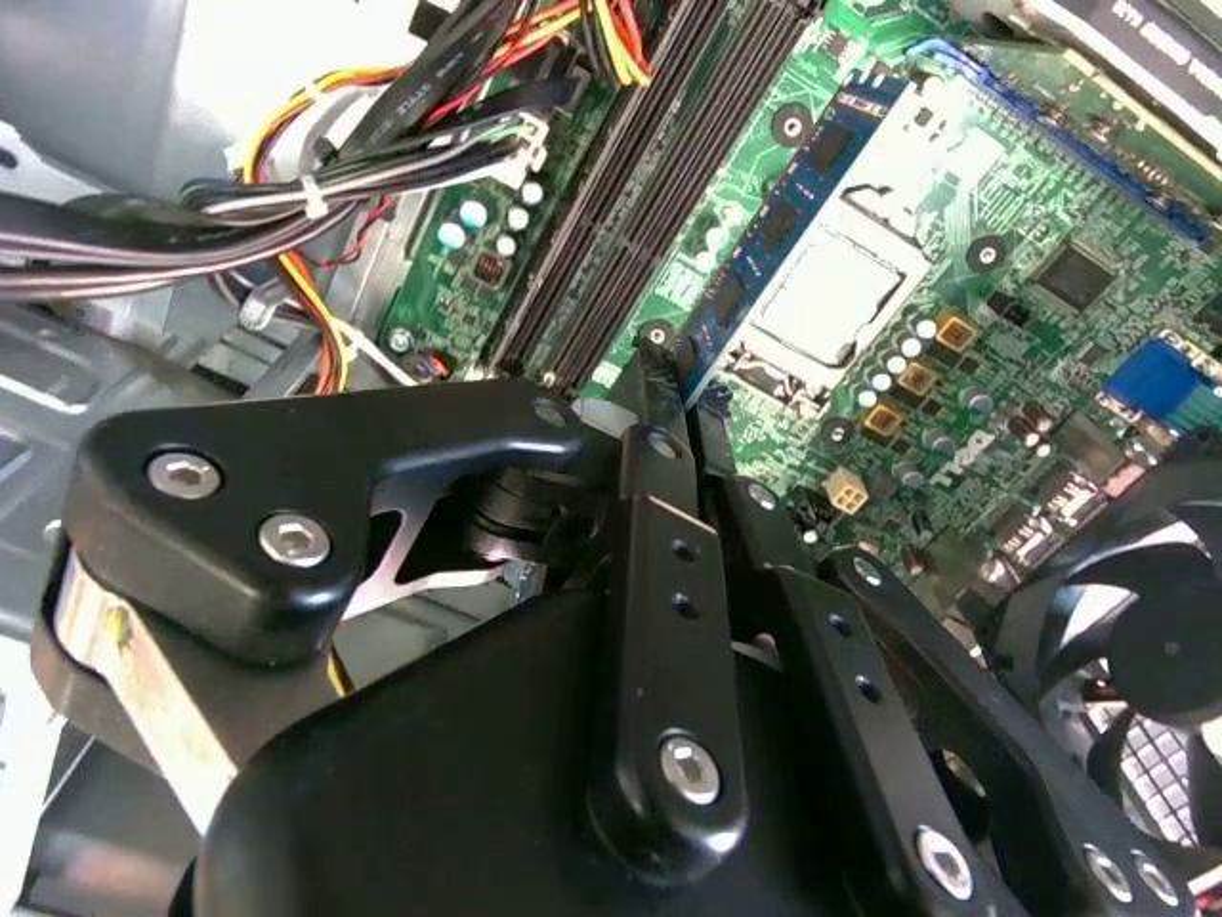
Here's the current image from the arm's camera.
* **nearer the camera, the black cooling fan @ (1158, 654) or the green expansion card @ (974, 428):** the black cooling fan
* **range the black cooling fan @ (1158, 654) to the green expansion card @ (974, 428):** 97 mm
